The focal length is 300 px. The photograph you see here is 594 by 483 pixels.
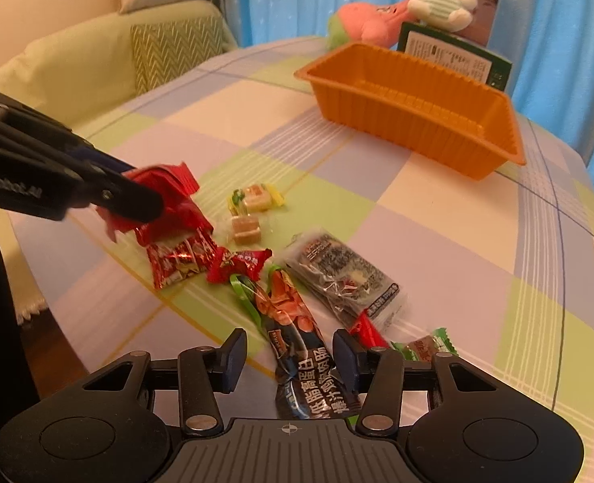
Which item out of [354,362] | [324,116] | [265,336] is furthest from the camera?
[324,116]

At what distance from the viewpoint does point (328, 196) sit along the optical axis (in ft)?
0.857

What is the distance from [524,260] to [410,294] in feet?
0.470

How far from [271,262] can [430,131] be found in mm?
215

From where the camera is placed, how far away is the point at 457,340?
17.9 centimetres

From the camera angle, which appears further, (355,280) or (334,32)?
(334,32)

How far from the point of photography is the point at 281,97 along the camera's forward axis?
392 mm

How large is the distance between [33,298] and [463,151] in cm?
129.5

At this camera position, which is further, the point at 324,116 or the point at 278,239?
the point at 324,116

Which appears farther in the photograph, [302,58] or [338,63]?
[302,58]

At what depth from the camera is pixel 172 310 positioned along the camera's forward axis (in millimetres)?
182

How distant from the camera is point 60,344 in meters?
0.769

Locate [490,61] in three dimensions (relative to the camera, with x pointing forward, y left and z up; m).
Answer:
(0.355, -0.318, 0.304)

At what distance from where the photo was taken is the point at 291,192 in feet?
0.862

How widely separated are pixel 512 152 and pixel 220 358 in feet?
1.100

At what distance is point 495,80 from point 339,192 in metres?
0.388

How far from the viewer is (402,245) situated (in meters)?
0.231

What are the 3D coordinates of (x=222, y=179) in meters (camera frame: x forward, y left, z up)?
(0.269, 0.069, 0.058)

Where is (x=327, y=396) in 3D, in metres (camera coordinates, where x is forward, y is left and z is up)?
(0.138, -0.016, -0.078)

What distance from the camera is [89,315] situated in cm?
17.3

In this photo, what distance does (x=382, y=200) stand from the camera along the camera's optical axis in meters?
0.264

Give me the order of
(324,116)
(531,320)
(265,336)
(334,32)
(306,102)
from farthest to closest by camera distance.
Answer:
1. (334,32)
2. (306,102)
3. (324,116)
4. (531,320)
5. (265,336)

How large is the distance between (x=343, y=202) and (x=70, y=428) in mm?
246
